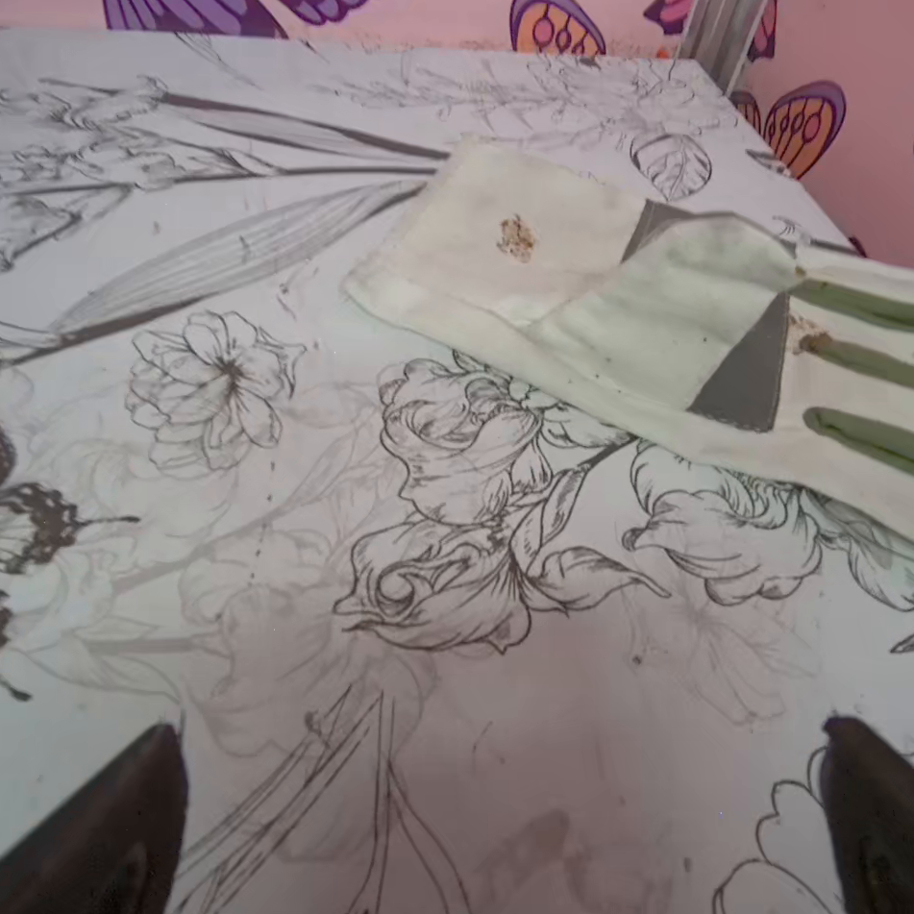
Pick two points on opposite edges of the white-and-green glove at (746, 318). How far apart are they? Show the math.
Actual span ≈ 7.4 cm
Opposite edges: (686, 456), (781, 239)
Span in the image = sqrt((781 - 686)^2 + (456 - 239)^2) = 237 px
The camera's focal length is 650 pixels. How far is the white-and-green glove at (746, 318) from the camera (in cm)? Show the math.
Depth = focal length * actual span / span in the image = 650 * 7.4 / 237 = 20.3 cm
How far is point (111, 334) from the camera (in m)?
0.22
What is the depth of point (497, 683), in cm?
16.7
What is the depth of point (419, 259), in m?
0.26
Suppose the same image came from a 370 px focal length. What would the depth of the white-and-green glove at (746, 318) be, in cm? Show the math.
Depth = focal length * actual span / span in the image = 370 * 7.4 / 237 = 11.6 cm
